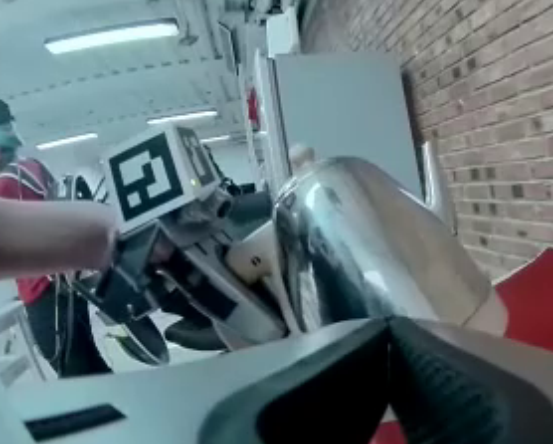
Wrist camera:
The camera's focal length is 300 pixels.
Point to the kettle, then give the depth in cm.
(353,239), 19.1 cm
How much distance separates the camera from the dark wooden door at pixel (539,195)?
no dark wooden door in this image
